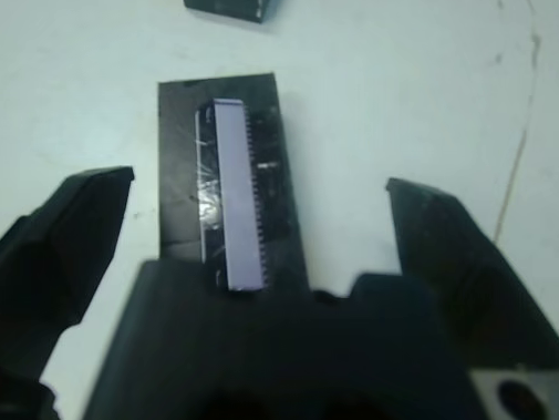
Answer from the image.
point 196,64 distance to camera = 0.18 m
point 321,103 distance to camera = 0.17 m
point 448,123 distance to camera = 0.17 m
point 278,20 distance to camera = 0.19 m
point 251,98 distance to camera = 0.14 m
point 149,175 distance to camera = 0.15 m
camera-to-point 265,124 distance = 0.14 m
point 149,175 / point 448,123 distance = 0.15 m
